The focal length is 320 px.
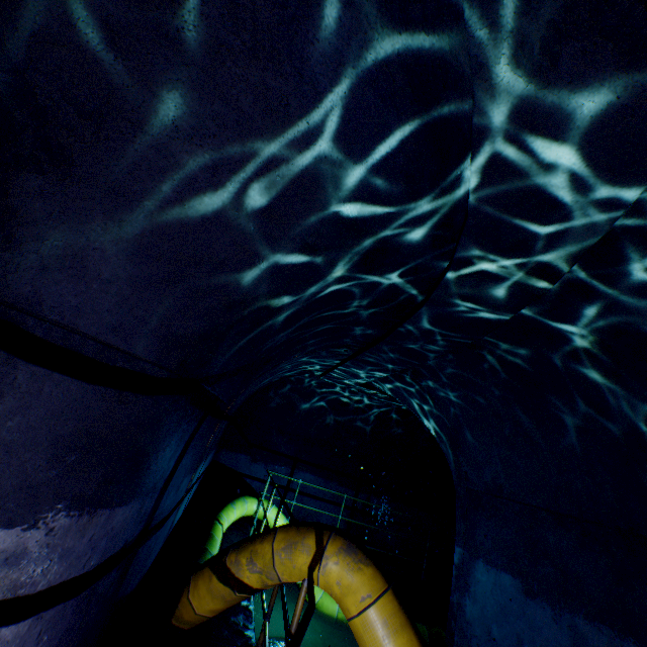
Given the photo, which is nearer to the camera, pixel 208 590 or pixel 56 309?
pixel 56 309

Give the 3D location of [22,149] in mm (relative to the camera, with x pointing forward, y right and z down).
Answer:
(1446, -1345, -780)

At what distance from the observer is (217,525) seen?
5504mm

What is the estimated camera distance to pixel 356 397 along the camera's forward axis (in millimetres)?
9227

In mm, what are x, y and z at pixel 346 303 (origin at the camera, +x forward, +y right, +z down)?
(3479, 245, -212)

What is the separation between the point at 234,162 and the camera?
172 centimetres

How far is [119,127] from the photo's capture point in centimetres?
150

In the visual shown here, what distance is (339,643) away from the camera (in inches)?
223

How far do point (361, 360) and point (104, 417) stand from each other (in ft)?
14.8

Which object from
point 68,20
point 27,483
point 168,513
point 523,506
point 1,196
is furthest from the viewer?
point 523,506

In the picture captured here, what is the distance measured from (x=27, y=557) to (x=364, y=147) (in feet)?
9.24

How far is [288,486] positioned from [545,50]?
10132 millimetres

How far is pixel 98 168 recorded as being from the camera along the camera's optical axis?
5.07ft

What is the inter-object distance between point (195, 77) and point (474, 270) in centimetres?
228

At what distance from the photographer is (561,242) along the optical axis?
2.13m

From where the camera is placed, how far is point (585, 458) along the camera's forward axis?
3623 millimetres

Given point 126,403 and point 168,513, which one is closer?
point 126,403

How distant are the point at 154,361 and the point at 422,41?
2207 millimetres

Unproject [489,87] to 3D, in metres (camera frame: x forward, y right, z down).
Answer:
(1.47, 0.75, -1.07)

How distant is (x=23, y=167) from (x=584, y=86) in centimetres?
247

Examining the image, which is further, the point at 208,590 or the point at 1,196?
the point at 208,590

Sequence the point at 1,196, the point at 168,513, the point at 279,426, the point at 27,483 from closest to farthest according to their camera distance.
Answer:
the point at 1,196, the point at 27,483, the point at 168,513, the point at 279,426

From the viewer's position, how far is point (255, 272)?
224cm
